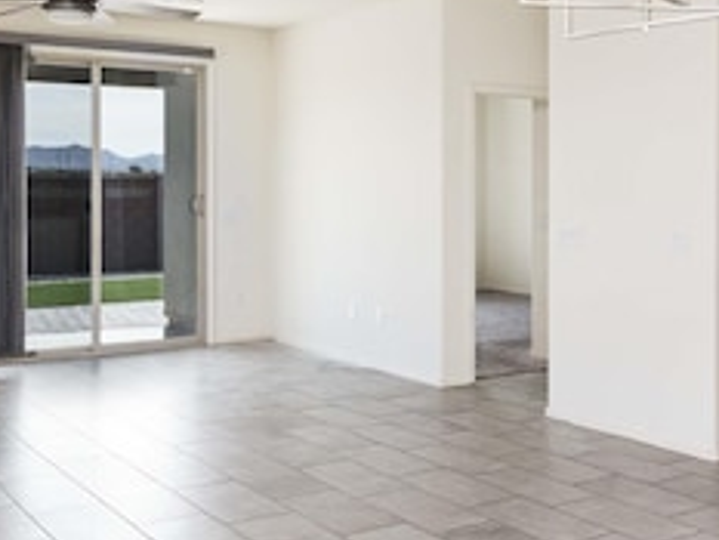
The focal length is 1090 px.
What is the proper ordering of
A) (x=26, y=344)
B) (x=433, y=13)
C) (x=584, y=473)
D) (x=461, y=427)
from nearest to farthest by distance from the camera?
1. (x=584, y=473)
2. (x=461, y=427)
3. (x=433, y=13)
4. (x=26, y=344)

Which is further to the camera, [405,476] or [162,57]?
[162,57]

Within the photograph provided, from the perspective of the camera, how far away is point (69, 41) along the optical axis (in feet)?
28.2

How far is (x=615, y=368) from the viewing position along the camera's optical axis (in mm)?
5890

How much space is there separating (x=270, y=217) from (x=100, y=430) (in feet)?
11.9

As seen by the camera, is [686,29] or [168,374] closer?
[686,29]

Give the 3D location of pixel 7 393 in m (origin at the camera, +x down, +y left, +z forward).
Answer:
(0.80, 2.28, 7.55)

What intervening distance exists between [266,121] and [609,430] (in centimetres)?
480

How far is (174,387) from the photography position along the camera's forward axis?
7654 mm

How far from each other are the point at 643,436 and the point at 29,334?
5.19 metres

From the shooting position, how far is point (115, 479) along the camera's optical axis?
17.5 ft

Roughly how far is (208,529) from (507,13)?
4.42 metres

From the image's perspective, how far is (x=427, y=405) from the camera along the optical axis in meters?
6.84

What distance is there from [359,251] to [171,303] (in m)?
1.99

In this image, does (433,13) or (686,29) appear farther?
(433,13)

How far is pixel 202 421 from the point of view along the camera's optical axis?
21.5 ft

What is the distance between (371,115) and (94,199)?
2412 millimetres

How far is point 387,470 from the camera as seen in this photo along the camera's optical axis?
5.35 metres

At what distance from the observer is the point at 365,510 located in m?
4.72

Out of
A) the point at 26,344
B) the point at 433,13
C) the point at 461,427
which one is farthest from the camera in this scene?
the point at 26,344

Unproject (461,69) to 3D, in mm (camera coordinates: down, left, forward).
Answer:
(-1375, -707, 7371)

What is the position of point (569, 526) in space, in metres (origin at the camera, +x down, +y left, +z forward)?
(1.04, -0.86, 4.38)

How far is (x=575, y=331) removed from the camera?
6.13 metres
